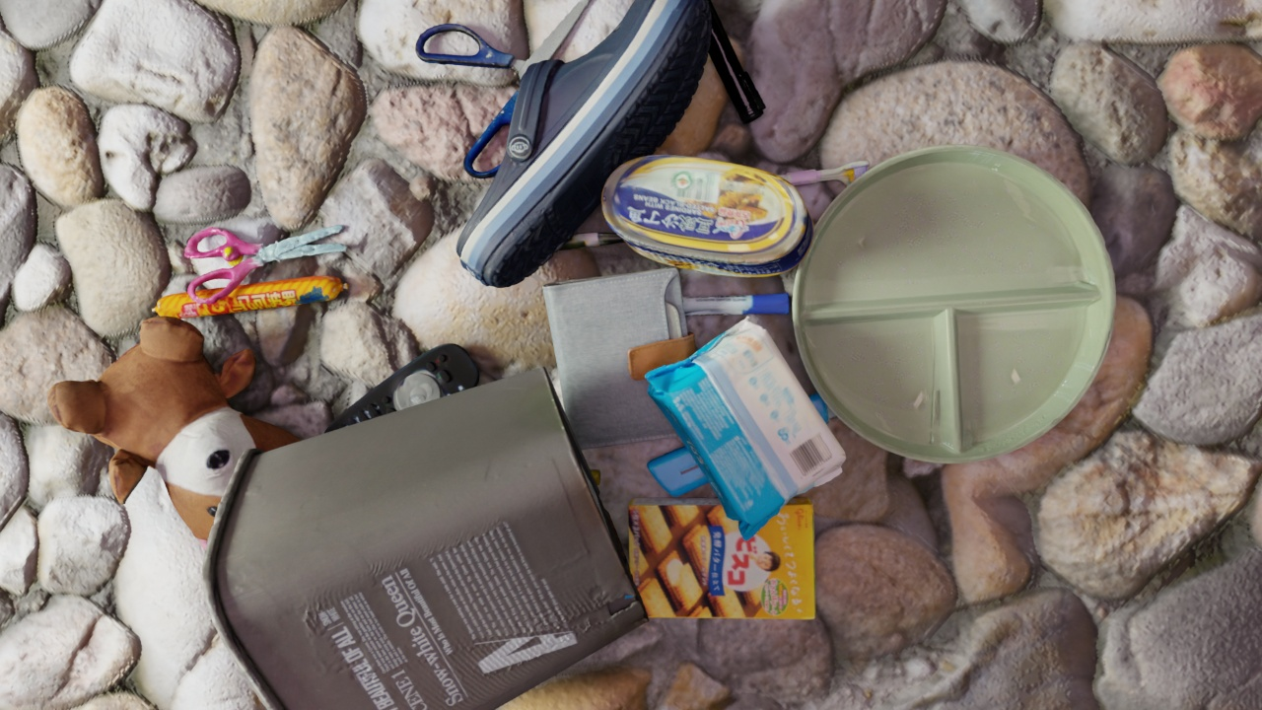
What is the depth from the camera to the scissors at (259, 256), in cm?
71.4
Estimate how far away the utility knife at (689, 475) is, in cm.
68.7
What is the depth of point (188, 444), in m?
0.62
